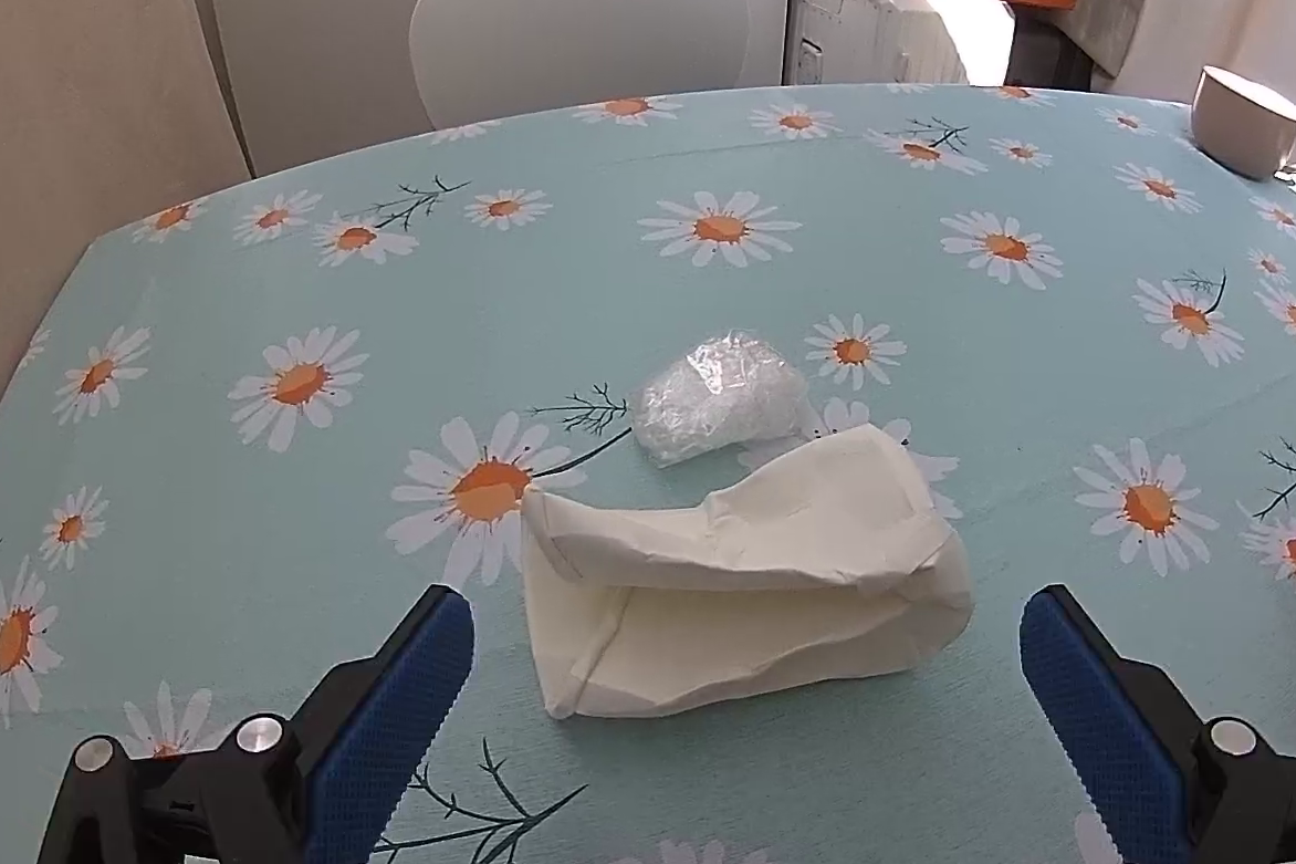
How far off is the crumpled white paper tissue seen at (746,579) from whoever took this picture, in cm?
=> About 12.6 cm.
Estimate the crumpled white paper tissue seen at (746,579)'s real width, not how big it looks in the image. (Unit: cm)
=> About 4.6 cm.
